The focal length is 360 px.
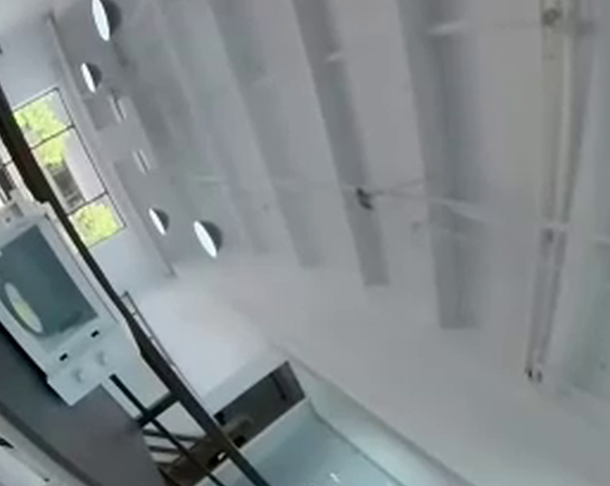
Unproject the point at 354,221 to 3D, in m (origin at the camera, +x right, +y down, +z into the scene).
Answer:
(0.614, -0.279, 4.674)

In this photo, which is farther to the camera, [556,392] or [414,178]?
[414,178]

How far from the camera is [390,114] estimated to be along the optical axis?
12.073 feet

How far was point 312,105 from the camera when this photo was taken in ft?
14.707

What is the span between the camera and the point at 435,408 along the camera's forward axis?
113.97 inches

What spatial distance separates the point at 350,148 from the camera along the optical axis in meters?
4.477

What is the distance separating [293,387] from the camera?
18.831 ft

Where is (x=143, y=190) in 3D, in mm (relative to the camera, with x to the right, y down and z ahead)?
(-3510, -1264, 8256)

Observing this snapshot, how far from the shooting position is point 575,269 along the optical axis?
2170 millimetres

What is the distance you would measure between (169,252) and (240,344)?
436.0 centimetres

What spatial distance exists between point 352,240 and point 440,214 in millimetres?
1601

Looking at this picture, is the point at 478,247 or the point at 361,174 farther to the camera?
the point at 361,174

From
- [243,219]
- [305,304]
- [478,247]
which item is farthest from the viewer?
[243,219]

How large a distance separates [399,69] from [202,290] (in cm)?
543.2

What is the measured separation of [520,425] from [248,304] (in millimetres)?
4610

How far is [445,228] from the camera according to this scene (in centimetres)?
345.1

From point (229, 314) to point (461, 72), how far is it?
4968 millimetres

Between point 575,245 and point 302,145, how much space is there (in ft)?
11.743

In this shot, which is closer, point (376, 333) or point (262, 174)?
point (376, 333)

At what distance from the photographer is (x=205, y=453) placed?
3.464m

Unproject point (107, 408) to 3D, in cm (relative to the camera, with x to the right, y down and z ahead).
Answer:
(-80.7, 58.6, 127.6)

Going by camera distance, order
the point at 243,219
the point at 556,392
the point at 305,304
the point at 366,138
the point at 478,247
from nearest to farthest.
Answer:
1. the point at 556,392
2. the point at 478,247
3. the point at 366,138
4. the point at 305,304
5. the point at 243,219

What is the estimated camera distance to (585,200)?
1994mm
